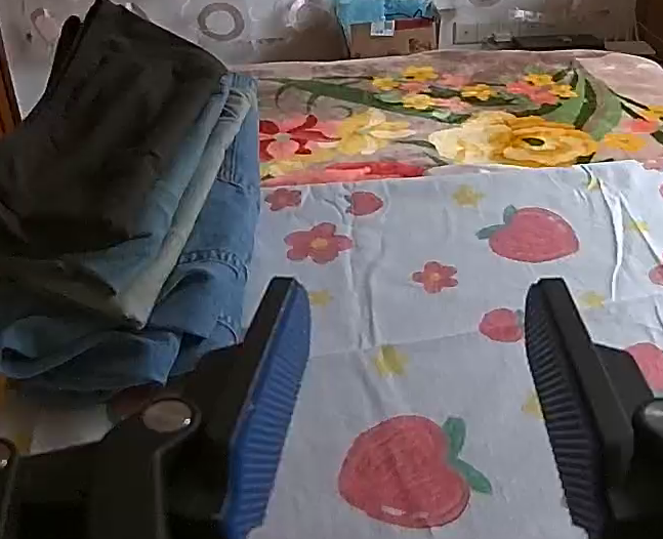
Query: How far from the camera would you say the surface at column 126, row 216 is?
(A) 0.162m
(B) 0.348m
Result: (B) 0.348m
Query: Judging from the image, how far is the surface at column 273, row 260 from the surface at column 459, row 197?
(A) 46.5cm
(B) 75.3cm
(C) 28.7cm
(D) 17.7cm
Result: (D) 17.7cm
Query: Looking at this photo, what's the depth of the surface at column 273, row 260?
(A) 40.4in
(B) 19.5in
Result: (B) 19.5in
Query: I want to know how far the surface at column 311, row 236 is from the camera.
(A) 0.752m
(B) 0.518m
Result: (B) 0.518m
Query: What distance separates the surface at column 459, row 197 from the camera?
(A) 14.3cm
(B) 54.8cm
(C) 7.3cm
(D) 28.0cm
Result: (B) 54.8cm
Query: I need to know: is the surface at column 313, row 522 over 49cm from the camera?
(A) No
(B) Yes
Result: (A) No
